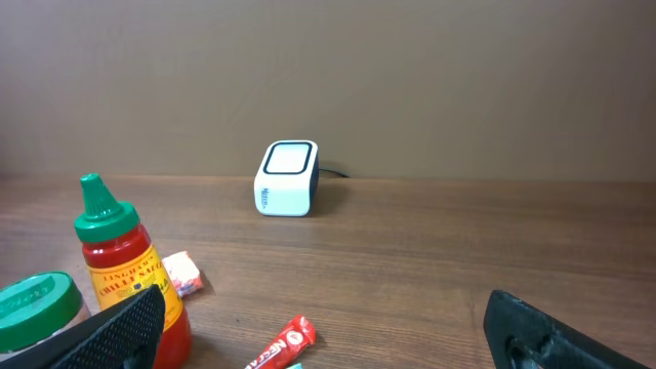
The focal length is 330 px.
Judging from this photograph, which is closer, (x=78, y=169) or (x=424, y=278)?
(x=424, y=278)

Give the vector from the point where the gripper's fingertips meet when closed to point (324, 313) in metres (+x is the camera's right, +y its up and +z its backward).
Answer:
(0.000, -0.098, -0.245)

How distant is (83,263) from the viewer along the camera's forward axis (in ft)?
1.467

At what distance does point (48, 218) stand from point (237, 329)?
18.89 inches

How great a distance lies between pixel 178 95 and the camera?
25.51 inches

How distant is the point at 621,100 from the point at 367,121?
389 millimetres

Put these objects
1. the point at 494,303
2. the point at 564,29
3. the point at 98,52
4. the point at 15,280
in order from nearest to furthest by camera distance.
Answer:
the point at 494,303
the point at 15,280
the point at 564,29
the point at 98,52

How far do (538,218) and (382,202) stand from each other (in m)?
0.225

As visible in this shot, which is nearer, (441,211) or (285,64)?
(441,211)

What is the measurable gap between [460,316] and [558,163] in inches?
15.45

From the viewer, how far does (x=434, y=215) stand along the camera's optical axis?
0.497 meters

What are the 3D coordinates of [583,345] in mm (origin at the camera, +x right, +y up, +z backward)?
(49, -31, -63)

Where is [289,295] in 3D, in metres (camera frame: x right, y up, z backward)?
(-0.039, -0.124, -0.366)

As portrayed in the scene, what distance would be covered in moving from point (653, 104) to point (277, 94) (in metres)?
0.595

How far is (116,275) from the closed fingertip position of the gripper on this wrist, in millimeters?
215

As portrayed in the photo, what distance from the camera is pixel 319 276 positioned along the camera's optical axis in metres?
0.393

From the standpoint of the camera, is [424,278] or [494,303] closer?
[494,303]

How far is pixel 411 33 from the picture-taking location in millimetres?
521

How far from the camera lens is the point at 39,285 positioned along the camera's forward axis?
0.926 feet

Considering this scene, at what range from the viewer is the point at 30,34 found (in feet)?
2.142

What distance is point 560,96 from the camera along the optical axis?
1.700 ft

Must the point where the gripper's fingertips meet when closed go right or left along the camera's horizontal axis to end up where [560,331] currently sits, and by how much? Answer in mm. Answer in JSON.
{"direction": "right", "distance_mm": 49}

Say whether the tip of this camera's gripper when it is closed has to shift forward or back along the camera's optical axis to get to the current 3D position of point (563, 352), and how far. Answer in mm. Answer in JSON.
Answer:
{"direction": "back", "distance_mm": 30}

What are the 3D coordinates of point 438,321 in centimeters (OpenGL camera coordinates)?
(11.0, -13.3, -32.0)

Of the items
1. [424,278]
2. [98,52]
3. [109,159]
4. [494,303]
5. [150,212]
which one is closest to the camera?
[494,303]

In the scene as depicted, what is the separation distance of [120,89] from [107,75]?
0.036m

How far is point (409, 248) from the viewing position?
42.9 cm
